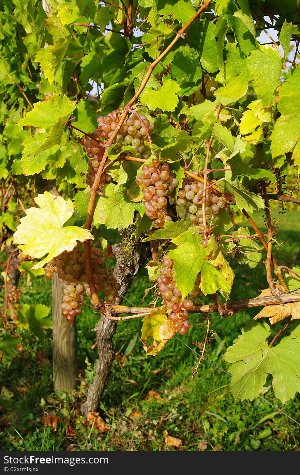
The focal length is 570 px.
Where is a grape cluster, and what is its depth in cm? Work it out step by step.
Position in the image: (175, 297)
Endpoints: (164, 255), (185, 334)
Size in pixels = √((185 - 164)² + (334 - 255)²) = 82 px
True size ≈ 10.0 cm
Depth = focal length × true size / size in pixels = 570 × 10.0 / 82 = 69.5 cm
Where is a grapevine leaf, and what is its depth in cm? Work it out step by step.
Position in the image: (249, 362)
Endpoints: (244, 399), (254, 323)
Size in pixels = √((254 - 244)² + (399 - 323)²) = 77 px
True size ≈ 10.9 cm
Depth = focal length × true size / size in pixels = 570 × 10.9 / 77 = 80.7 cm
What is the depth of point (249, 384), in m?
0.796
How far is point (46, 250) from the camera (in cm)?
68.6
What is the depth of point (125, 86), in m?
0.859
